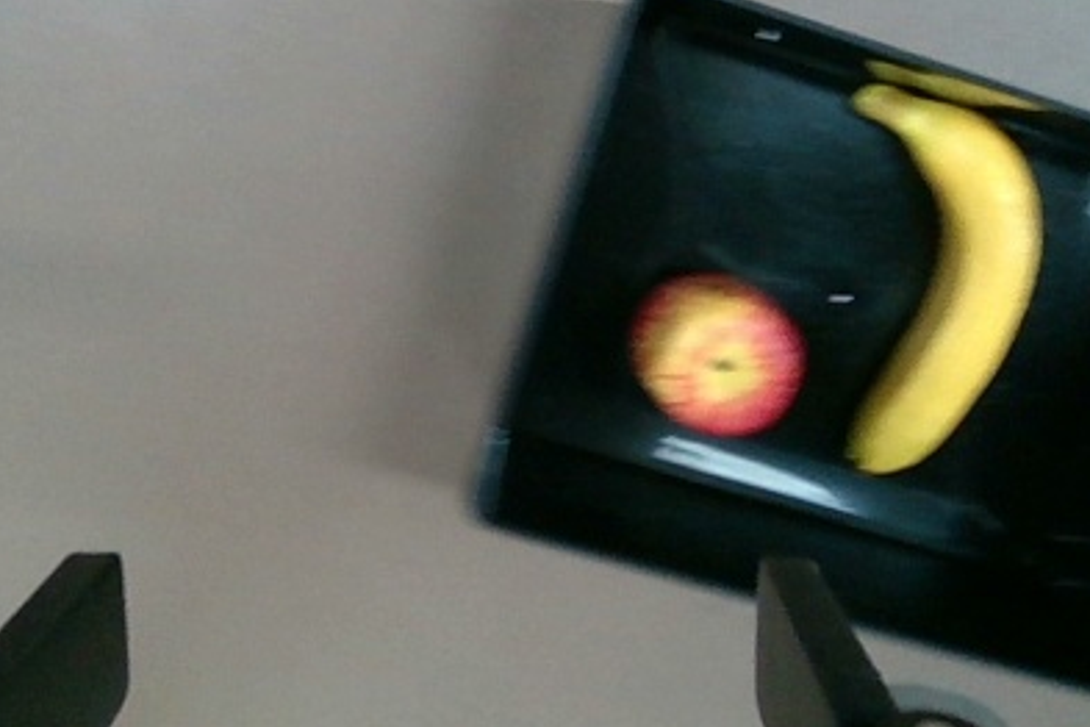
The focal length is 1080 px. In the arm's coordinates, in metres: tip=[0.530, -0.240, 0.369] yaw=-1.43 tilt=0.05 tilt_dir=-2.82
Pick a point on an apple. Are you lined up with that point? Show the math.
Apple: pixel (716, 356)
Spot straight below the gripper: (480, 227)
Gap right in the picture ≈ 0.105 m
Gap up in the picture ≈ -0.049 m
Picture right, in the arm's axes = (cos(yaw), sin(yaw)) = (cos(-1.43), sin(-1.43)) = (0.140, -0.990)
Picture up, in the arm's axes = (-sin(yaw), cos(yaw)) = (0.990, 0.140)
Move = gap right · picture right + gap up · picture up = 0.105 · (0.140, -0.990) + (-0.049) · (0.990, 0.140) = (-0.034, -0.111) m
Target = tip + move = (0.530, -0.240) + (-0.034, -0.111) = (0.496, -0.351) m
Distance to move = √((-0.034)² + (-0.111)²) = 0.116 m
Lined up (within 0.02 m)? 0.116 ≥ 0.02, so no
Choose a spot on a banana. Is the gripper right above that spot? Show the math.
Banana: pixel (958, 337)
Spot straight below the gripper: (480, 227)
Gap right in the picture ≈ 0.225 m
Gap up in the picture ≈ -0.050 m
Picture right, in the arm's axes = (cos(yaw), sin(yaw)) = (cos(-1.43), sin(-1.43)) = (0.140, -0.990)
Picture up, in the arm's axes = (-sin(yaw), cos(yaw)) = (0.990, 0.140)
Move = gap right · picture right + gap up · picture up = 0.225 · (0.140, -0.990) + (-0.050) · (0.990, 0.140) = (-0.018, -0.230) m
Target = tip + move = (0.530, -0.240) + (-0.018, -0.230) = (0.512, -0.470) m
Distance to move = √((-0.018)² + (-0.230)²) = 0.231 m
Lined up (within 0.02 m)? 0.231 ≥ 0.02, so no
